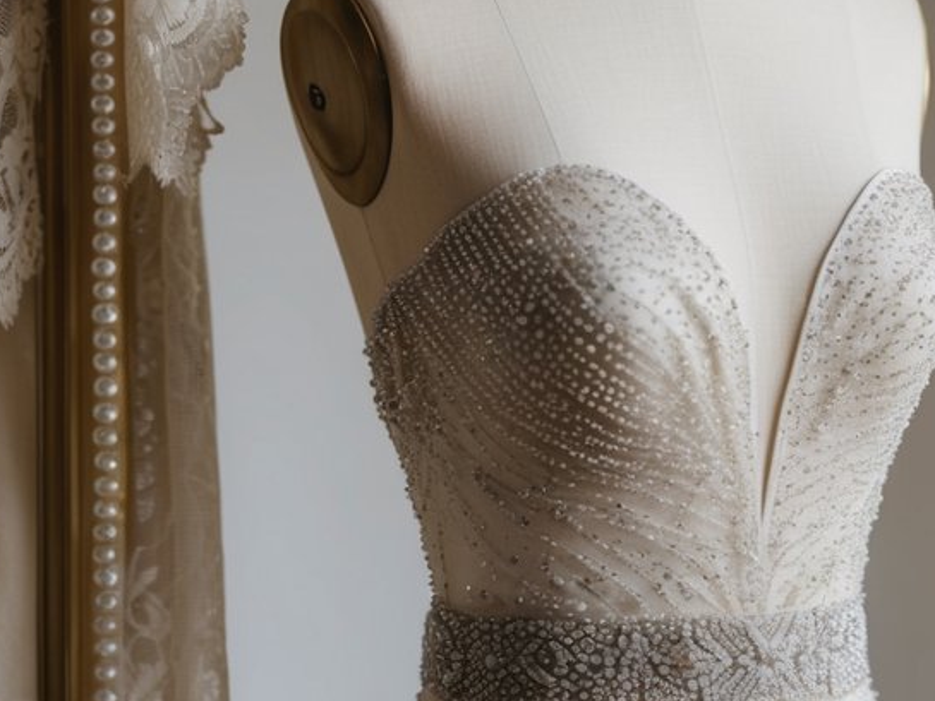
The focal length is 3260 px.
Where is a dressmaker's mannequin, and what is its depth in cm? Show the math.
Location: (616, 40)
Endpoints: (283, 28), (922, 52)
Span in the image = √((922 − 283)² + (52 − 28)²) = 639 px
True span ≈ 36.3 cm
Depth = focal length × true span / span in the image = 3260 × 36.3 / 639 = 185.2 cm
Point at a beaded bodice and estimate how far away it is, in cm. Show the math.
Location: (647, 401)
Endpoints: (385, 417), (927, 379)
Span in the image = √((927 − 385)² + (417 − 379)²) = 543 px
True span ≈ 30.1 cm
Depth = focal length × true span / span in the image = 3260 × 30.1 / 543 = 180.7 cm
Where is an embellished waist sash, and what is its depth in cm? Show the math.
Location: (642, 657)
Endpoints: (422, 662), (863, 657)
Span in the image = √((863 − 422)² + (662 − 657)²) = 441 px
True span ≈ 24.6 cm
Depth = focal length × true span / span in the image = 3260 × 24.6 / 441 = 181.9 cm
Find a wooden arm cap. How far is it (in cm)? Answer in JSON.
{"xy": [338, 88], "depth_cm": 183.8}
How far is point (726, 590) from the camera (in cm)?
182.4
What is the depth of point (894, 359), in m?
1.866
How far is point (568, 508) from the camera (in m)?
1.801
